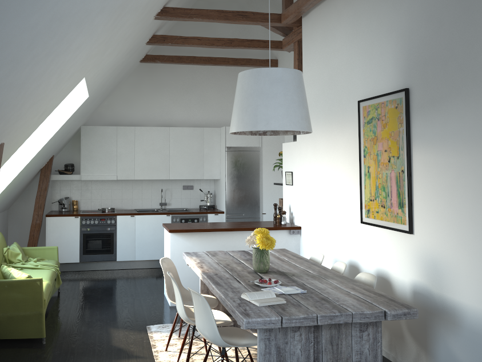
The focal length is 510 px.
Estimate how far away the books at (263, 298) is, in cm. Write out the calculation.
Edges: (241, 295), (285, 302)
Physical size ≈ 30.1 cm
Size in pixels = sqrt((285 - 241)^2 + (302 - 295)^2) = 45 px
Distance = focal length * physical size / size in pixels = 510 * 30.1 / 45 = 341.1 cm
